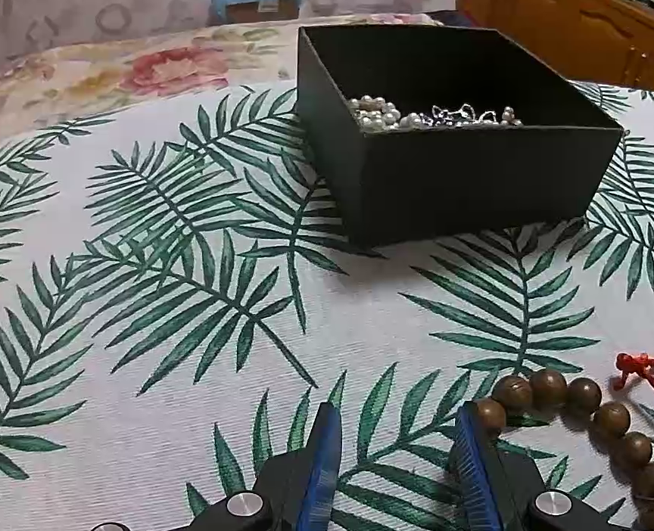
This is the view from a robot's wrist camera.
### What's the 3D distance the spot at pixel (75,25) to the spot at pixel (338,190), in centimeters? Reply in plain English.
Taking depth into account, the spot at pixel (75,25) and the spot at pixel (338,190) are 205.0cm apart.

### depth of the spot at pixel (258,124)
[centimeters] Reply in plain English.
The camera is separated from the spot at pixel (258,124) by 26.7cm.

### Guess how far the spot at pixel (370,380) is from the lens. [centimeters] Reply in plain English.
The distance between the lens and the spot at pixel (370,380) is 15.4cm.

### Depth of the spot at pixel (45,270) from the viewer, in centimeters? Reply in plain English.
The spot at pixel (45,270) sits 18.8cm from the camera.

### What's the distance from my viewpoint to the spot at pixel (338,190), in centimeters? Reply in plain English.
The spot at pixel (338,190) appears at a camera distance of 20.0cm.

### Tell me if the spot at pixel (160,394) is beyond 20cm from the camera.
No

